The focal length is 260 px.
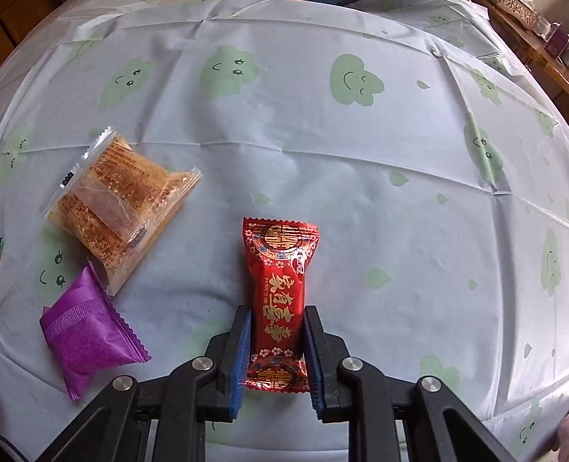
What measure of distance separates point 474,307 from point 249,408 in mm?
141

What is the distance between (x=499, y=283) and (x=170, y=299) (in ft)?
0.671

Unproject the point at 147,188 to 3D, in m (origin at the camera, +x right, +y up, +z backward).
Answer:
(-0.067, 0.021, -0.115)

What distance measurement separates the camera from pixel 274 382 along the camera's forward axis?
96 mm

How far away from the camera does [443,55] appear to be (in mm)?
208

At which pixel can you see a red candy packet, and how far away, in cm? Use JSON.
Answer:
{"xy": [279, 300], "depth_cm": 10.8}

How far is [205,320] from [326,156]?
113 millimetres

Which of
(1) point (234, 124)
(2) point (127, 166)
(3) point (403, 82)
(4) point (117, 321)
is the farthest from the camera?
(3) point (403, 82)

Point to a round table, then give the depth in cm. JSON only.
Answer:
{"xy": [367, 167], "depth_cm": 15.2}

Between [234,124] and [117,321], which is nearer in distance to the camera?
[117,321]

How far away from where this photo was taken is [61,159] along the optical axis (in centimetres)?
14.0

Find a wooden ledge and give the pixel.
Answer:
[559,74]

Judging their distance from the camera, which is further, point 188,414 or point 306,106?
point 306,106

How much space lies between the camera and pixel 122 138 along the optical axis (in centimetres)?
14.2

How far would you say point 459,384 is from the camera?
0.364 feet

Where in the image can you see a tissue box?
(512,0)

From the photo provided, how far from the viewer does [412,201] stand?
0.481ft

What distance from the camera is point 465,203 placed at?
0.150 meters

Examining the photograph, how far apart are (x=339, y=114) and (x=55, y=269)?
21.2 centimetres

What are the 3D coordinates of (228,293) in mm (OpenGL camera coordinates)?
(-27, -30, -123)

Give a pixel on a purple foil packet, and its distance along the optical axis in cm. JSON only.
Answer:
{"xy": [88, 330], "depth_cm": 8.5}

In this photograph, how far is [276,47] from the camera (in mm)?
185

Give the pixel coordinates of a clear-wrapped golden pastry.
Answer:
(118,205)
